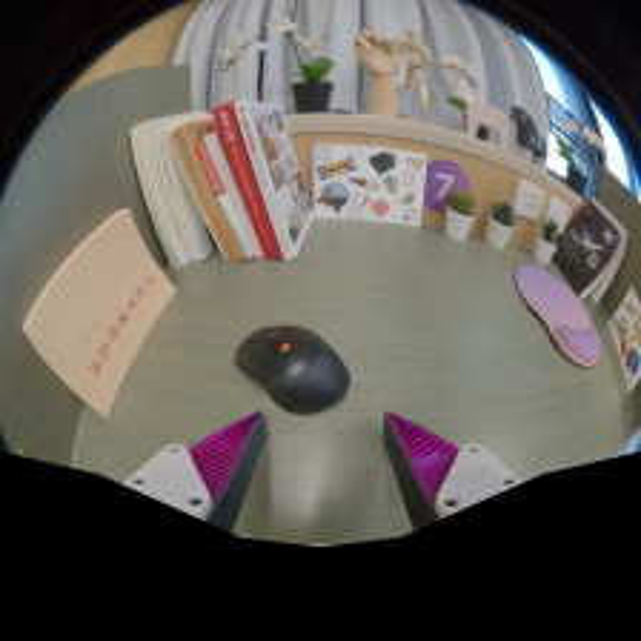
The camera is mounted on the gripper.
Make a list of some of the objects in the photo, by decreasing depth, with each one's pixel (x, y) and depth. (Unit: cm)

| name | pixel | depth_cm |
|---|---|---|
| sticker sheet | [373, 184] | 40.9 |
| purple round sign | [444, 178] | 38.2 |
| small potted plant | [459, 218] | 38.0 |
| small potted plant | [502, 218] | 36.9 |
| white book | [175, 250] | 34.6 |
| white book | [196, 236] | 34.5 |
| white book | [230, 201] | 29.7 |
| white book | [270, 150] | 27.6 |
| red book | [227, 127] | 21.7 |
| black computer mouse | [296, 367] | 19.5 |

